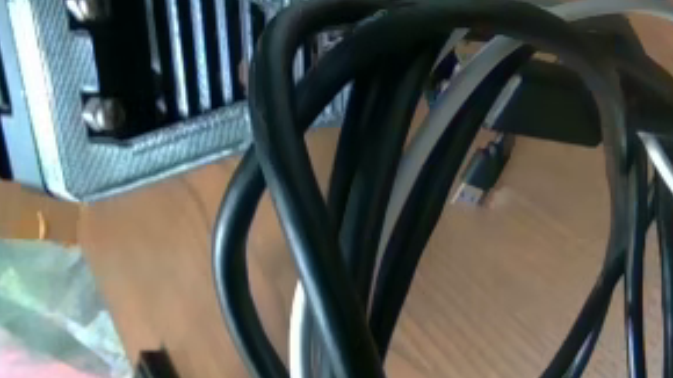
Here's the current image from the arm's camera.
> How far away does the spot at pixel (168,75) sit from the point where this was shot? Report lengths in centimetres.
14.4 centimetres
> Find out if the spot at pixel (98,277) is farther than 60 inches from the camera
No
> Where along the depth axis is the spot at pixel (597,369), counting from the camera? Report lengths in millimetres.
299 millimetres
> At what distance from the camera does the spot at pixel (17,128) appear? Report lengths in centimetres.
15.0 centimetres
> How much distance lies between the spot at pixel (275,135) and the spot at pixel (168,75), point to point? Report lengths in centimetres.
6.5 centimetres
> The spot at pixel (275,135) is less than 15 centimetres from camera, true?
Yes
